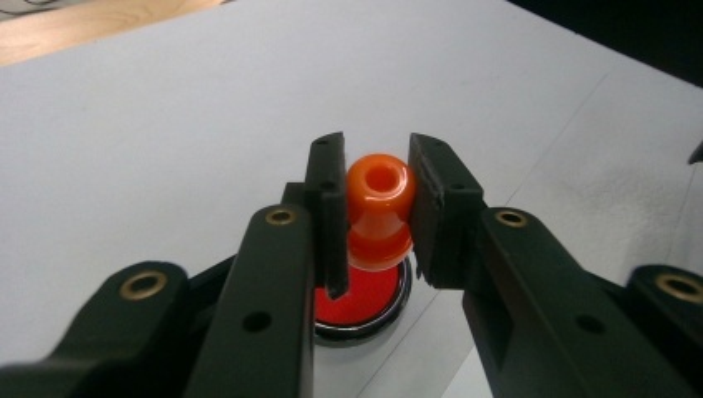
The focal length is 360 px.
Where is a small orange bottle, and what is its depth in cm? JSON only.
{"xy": [378, 176], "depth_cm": 9.7}
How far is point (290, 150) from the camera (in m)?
0.226
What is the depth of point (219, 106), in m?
0.240
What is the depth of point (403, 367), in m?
0.157
